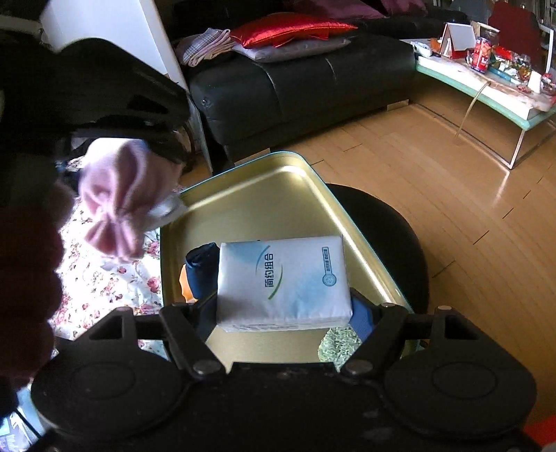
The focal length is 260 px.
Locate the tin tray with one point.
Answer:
[243, 209]

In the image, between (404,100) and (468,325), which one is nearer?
(468,325)

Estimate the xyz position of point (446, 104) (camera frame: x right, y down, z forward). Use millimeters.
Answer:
(836, -639, 1022)

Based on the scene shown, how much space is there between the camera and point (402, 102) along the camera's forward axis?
41.34 inches

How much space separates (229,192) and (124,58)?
0.880 ft

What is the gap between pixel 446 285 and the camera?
544mm

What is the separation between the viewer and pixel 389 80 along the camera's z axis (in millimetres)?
905

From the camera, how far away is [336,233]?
0.886 feet

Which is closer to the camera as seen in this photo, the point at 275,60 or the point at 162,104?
the point at 162,104

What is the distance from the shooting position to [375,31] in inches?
51.45

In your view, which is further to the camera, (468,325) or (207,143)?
(207,143)

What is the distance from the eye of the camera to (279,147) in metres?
1.001

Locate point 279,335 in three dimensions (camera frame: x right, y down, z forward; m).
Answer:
(-0.003, 0.093, 0.216)

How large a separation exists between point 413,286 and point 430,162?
0.709m

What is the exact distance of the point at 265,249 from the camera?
0.472 ft

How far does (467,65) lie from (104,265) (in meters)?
1.290

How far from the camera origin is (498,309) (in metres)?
0.459

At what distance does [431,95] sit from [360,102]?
20.81 inches
